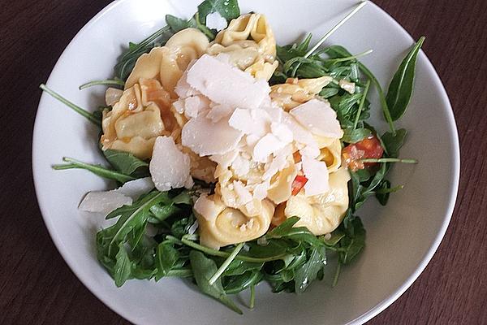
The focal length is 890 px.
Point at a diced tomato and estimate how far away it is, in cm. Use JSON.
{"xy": [362, 153], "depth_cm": 49.1}
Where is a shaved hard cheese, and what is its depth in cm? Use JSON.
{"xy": [226, 84], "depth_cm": 45.5}
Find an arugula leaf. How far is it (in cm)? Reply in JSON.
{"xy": [370, 75], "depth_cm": 50.6}
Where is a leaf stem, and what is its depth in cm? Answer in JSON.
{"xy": [92, 170], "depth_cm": 46.9}
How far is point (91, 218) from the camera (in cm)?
46.4
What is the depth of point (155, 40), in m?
0.506
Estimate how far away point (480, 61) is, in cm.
53.2
